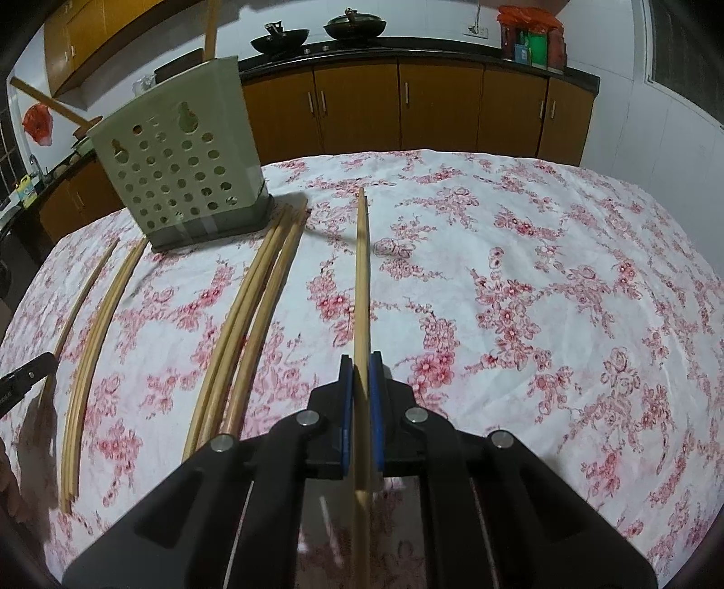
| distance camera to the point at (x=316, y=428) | 3 in |
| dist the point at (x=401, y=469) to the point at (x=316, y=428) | 1 in |
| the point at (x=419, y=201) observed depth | 9 in |
